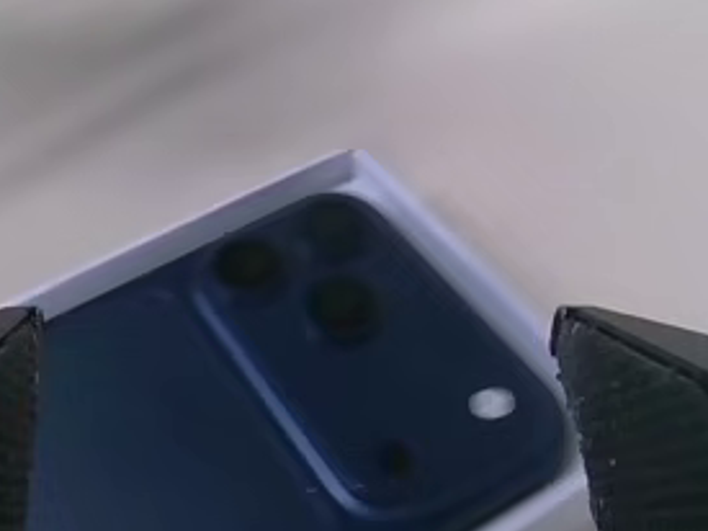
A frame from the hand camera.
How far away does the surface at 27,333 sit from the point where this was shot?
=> about 9.1 cm
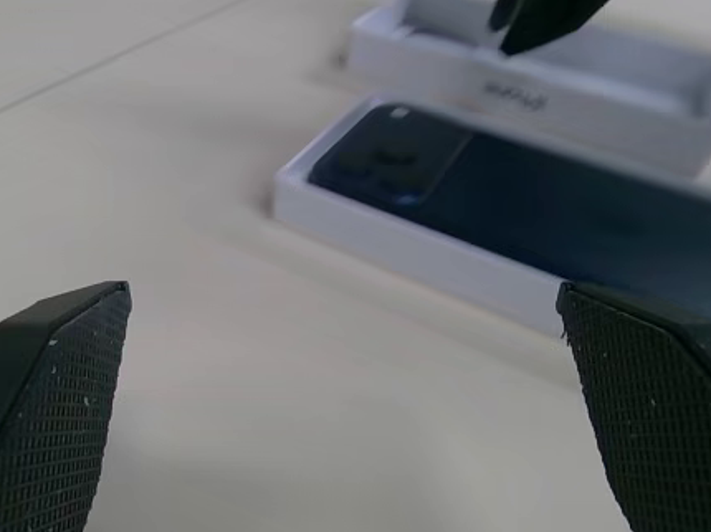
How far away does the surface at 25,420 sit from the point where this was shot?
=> about 6.2 cm
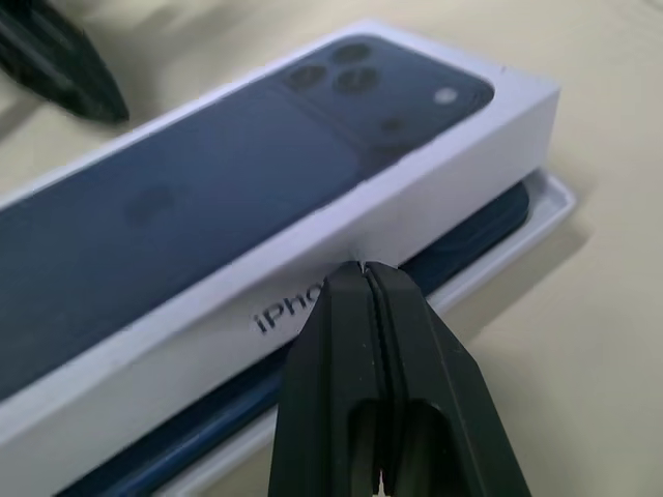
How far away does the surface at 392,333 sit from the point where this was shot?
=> about 6.7 cm
